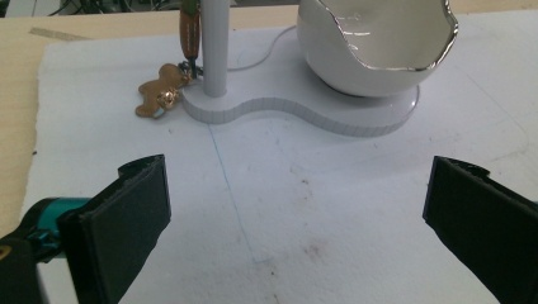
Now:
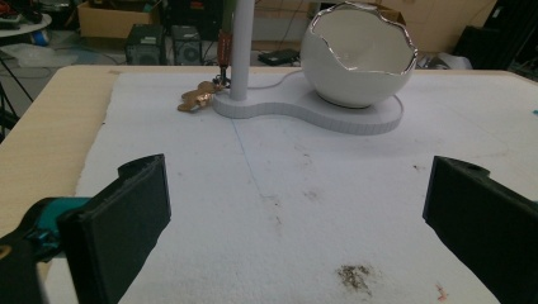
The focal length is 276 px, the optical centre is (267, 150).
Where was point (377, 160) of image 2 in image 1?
[387, 179]
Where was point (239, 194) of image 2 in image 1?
[227, 262]
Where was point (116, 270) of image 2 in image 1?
on the gripper
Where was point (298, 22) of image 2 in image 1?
out of view
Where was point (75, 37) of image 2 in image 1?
out of view
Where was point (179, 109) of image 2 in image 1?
[138, 114]
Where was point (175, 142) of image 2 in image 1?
hidden
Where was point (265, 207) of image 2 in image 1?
[260, 279]
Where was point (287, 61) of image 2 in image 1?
out of view
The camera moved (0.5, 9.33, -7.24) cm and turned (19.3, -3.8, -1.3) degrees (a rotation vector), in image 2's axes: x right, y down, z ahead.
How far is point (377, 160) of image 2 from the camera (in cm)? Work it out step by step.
In image 1: (387, 179)
Lens distortion: small
Corrected for the turn = (387, 179) rotated by (-19.3, 3.8, 1.3) degrees = (422, 287)
Disparity in y = 287 - 160 = 127 px
Pixels from centre = 287 - 150 = 137 px
Depth = (focal length * move down - pixels from centre * move ahead) / disparity = (276 * 9.33 - 137 * (-7.24)) / 127 = (2575.08 - (-991.88)) / 127 = 3566.96 / 127 = 28.1 cm
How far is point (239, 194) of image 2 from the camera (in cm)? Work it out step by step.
In image 1: (227, 262)
Lens distortion: small
Corrected for the turn = (227, 262) rotated by (-19.3, 3.8, 1.3) degrees = (234, 390)
Disparity in y = 390 - 194 = 196 px
Pixels from centre = 390 - 150 = 240 px
Depth = (focal length * move down - pixels from centre * move ahead) / disparity = (276 * 9.33 - 240 * (-7.24)) / 196 = (2575.08 - (-1737.6)) / 196 = 4312.68 / 196 = 22.0 cm
